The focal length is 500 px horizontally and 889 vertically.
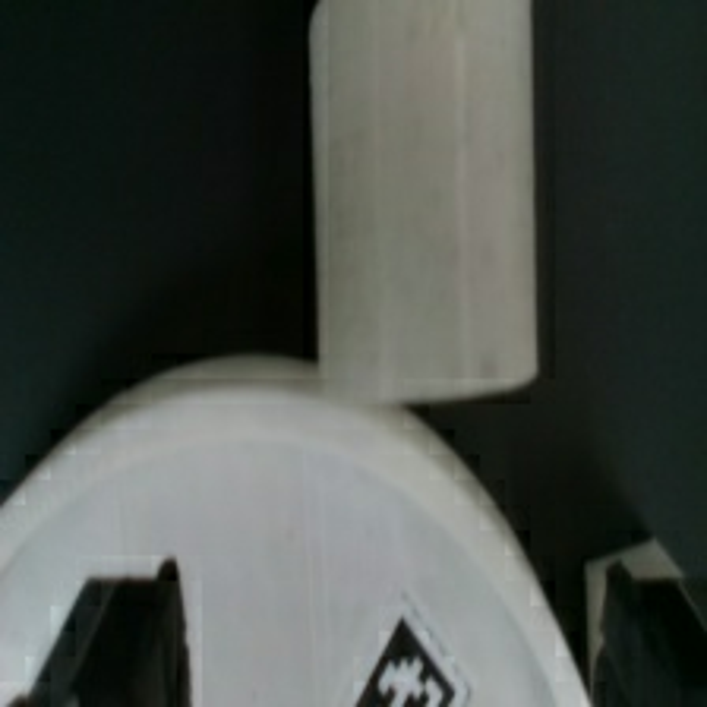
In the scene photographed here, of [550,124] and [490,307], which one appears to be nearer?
[490,307]

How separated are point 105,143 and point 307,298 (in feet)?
0.166

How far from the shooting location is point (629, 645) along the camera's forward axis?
0.245ft

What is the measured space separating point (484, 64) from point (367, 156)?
0.069ft

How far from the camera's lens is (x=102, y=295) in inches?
4.73

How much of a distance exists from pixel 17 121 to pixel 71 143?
0.48 inches

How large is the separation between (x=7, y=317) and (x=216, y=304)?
4.9 centimetres

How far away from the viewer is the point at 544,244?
0.126 m

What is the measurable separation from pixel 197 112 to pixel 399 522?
0.243ft

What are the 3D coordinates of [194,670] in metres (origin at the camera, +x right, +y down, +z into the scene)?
(-0.042, 0.047, 0.128)

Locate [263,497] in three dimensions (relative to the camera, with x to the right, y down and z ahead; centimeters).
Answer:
(-2.4, 2.1, 12.4)

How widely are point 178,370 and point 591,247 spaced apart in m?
0.104

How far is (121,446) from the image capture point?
4.26 inches

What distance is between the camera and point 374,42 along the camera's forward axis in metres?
0.082

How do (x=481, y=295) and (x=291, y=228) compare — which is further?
(x=291, y=228)

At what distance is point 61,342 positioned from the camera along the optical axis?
0.121 m

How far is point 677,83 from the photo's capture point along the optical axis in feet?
0.402

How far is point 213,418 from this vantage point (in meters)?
0.109

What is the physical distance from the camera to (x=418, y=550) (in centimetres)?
12.7

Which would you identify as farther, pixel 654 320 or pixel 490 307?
pixel 654 320

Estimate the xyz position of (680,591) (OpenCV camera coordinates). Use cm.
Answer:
(4.8, 2.0, 7.4)
